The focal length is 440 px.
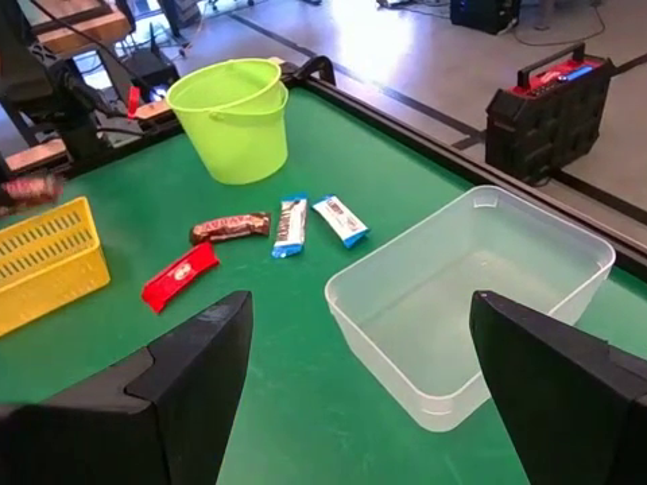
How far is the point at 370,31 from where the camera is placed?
2.671m

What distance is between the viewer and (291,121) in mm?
596

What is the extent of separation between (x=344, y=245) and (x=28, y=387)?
0.290 meters

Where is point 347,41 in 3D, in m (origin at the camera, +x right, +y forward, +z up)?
(0.146, 2.619, 1.229)

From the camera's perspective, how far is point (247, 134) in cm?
44.8

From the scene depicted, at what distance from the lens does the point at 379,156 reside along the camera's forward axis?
1.670ft

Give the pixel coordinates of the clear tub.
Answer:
[434, 313]

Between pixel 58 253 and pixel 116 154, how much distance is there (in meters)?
0.192

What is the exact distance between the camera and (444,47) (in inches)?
92.95

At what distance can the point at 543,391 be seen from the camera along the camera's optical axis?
7.7cm

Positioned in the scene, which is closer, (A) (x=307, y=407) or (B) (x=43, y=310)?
(A) (x=307, y=407)

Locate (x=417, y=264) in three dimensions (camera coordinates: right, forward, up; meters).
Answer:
(0.078, 0.359, -0.018)

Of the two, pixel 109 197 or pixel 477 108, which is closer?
pixel 109 197

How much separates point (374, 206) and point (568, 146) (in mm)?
1309

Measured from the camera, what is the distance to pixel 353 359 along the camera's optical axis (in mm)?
332

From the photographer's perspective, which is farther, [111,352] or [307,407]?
[111,352]

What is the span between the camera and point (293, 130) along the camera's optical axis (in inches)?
22.86

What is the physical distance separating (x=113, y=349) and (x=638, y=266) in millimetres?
436
